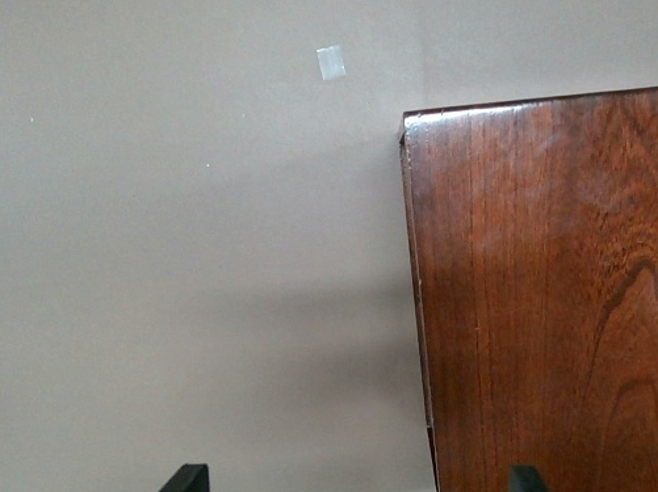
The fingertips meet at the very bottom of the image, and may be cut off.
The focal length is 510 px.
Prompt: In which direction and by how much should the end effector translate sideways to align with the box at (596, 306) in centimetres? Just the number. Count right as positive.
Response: 15.4

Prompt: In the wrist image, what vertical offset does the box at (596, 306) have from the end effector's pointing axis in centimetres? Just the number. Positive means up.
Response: 3.0

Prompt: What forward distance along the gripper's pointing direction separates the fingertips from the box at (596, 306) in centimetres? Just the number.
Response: 19.6

